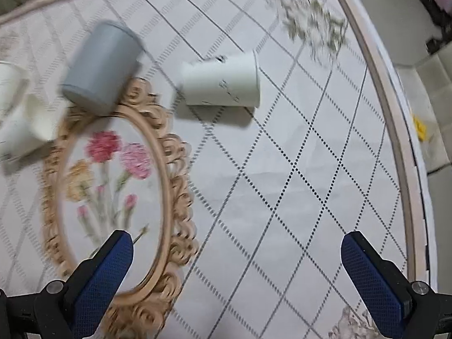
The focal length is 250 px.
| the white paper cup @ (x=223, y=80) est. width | 5.7 cm |
